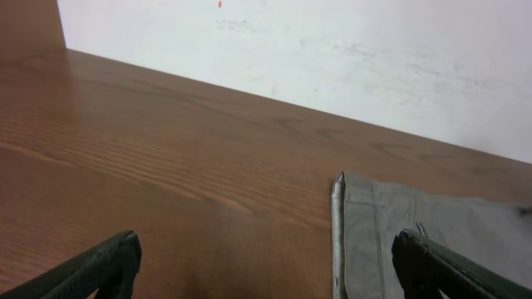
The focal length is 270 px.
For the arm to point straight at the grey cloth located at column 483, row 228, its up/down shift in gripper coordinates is 186 mm down.
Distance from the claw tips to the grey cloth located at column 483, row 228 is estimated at 408 mm.
